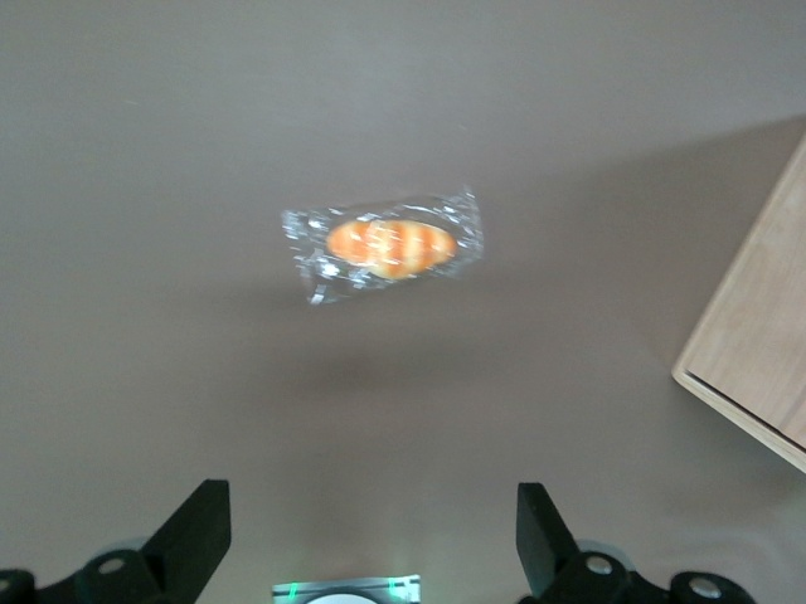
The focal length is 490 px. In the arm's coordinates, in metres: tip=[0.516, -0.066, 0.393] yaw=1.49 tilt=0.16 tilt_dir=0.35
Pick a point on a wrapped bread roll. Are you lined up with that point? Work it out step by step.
Wrapped bread roll: pixel (385, 246)
Where the gripper would land: (369, 257)
Error right in the picture ~ 0.017 m
Error up in the picture ~ 0.012 m
Picture right, in the arm's axes = (cos(yaw), sin(yaw)) = (cos(1.49), sin(1.49)) = (0.081, 0.997)
Picture up, in the arm's axes = (-sin(yaw), cos(yaw)) = (-0.997, 0.081)
Move = error right * picture right + error up * picture up = 0.017 * (0.081, 0.997) + 0.012 * (-0.997, 0.081) = (-0.011, 0.018) m
Target = tip + move = (0.516, -0.066) + (-0.011, 0.018) = (0.505, -0.048) m
Length of the move = sqrt((-0.011)**2 + 0.018**2) = 0.021 m
Lined up (within 0.02 m)? 0.021 >= 0.02, so no
